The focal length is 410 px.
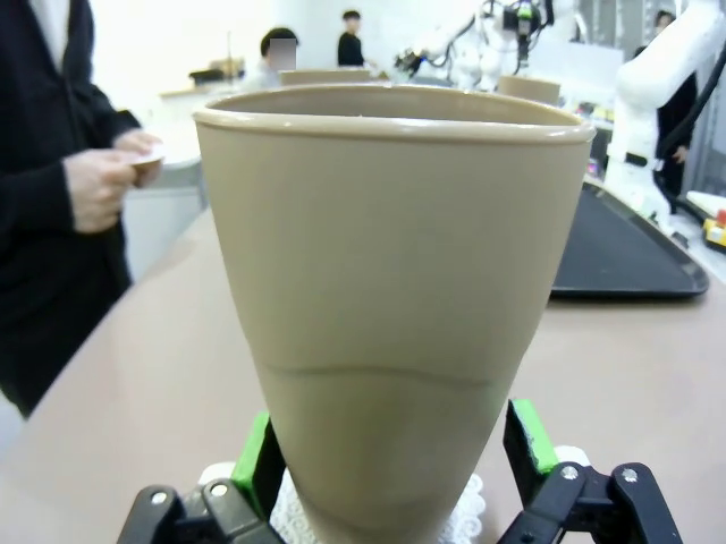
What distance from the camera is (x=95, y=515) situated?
14.1cm

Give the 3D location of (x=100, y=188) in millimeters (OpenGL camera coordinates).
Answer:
(-271, 93, -362)

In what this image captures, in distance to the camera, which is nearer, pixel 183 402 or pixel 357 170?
pixel 357 170

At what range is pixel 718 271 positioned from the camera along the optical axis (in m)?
0.658

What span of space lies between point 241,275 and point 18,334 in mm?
480

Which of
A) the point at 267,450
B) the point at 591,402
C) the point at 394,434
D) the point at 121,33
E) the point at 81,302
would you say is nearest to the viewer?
the point at 394,434

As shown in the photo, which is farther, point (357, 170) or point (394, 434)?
point (394, 434)

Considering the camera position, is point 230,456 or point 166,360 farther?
point 166,360

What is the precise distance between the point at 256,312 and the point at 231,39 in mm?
4661

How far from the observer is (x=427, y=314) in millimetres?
63

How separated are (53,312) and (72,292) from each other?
0.033 m

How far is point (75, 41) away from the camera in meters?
0.384

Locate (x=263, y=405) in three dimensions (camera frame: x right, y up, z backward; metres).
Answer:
(-0.053, -0.068, -0.213)

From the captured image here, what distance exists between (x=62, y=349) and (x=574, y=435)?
523mm

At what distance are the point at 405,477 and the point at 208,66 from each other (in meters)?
4.765

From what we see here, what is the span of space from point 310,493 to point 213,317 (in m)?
0.201

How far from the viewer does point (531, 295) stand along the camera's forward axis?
0.237 ft

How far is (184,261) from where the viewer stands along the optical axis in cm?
35.8

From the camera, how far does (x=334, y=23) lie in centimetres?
432.0

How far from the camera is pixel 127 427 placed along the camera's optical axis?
190mm

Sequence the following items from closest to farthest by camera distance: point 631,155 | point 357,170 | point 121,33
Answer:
point 357,170 → point 631,155 → point 121,33

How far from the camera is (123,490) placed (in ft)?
0.512

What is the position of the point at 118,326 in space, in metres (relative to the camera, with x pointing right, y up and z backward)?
(-0.181, -0.036, -0.269)
